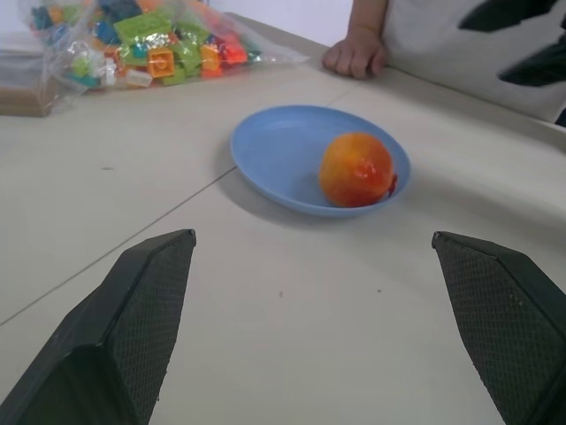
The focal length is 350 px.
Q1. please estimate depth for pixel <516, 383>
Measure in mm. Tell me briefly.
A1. The camera sees pixel <516, 383> at a depth of 68 mm.

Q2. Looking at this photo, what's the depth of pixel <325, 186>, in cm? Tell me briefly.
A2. The camera sees pixel <325, 186> at a depth of 33.9 cm.

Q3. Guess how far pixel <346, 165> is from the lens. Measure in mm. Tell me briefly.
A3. The distance between the lens and pixel <346, 165> is 319 mm.

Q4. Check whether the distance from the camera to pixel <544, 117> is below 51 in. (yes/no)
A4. yes

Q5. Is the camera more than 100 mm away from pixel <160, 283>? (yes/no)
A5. no

